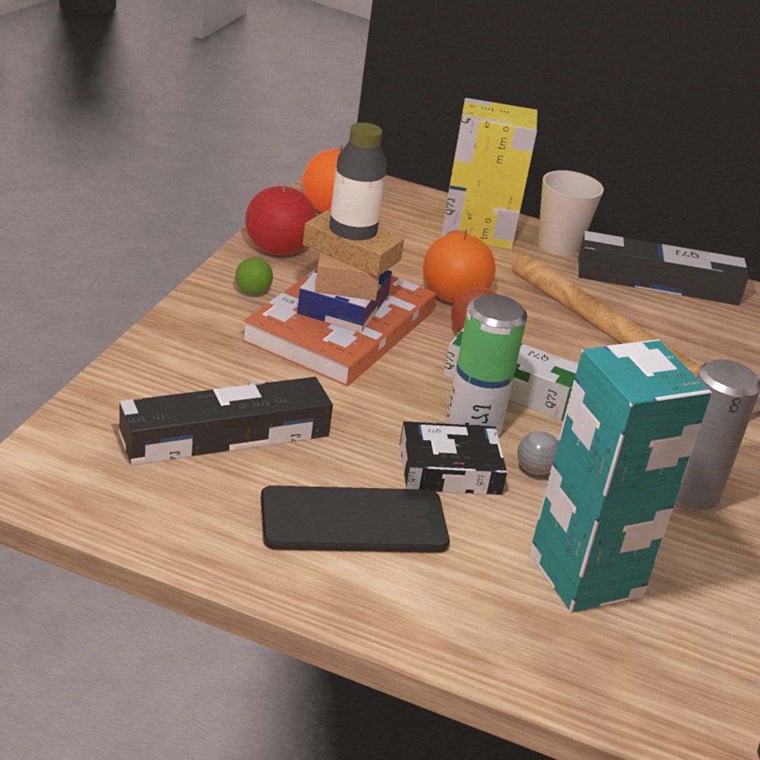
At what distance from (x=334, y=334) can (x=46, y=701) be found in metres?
0.817

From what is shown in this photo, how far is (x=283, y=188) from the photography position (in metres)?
1.398

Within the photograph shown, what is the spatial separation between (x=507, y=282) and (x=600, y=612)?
51.7cm

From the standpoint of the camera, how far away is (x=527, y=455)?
1139mm

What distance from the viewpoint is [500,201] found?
148.0 cm

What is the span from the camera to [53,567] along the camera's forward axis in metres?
1.986

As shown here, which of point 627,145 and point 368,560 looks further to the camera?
point 627,145

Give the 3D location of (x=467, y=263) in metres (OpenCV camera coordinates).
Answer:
(0.091, -0.122, 1.346)

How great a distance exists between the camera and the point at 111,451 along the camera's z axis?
1110mm

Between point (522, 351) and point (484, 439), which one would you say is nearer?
point (484, 439)

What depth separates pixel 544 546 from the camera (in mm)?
1044

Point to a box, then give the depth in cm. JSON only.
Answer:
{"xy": [354, 251], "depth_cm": 124.8}

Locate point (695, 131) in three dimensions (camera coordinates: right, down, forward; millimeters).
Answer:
(397, -313, 1620)

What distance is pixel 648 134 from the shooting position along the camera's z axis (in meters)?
1.643

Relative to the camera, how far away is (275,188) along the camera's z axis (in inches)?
55.30

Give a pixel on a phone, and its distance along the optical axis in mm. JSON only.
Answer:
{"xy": [353, 519], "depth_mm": 1064}

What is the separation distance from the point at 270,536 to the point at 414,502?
134 mm

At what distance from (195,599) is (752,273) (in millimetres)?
990

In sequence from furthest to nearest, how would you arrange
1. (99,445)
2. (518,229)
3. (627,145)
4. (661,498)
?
(627,145)
(518,229)
(99,445)
(661,498)
